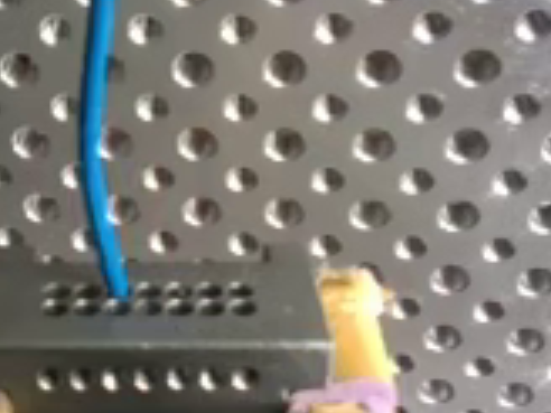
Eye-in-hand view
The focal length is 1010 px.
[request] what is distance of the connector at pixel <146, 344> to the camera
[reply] 11.2 cm
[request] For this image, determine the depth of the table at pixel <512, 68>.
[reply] 22.0 cm
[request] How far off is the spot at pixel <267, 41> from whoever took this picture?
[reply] 21.7 cm
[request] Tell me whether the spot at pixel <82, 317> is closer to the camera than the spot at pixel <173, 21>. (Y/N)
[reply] Y
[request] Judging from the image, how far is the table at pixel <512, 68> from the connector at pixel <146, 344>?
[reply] 13.3 cm
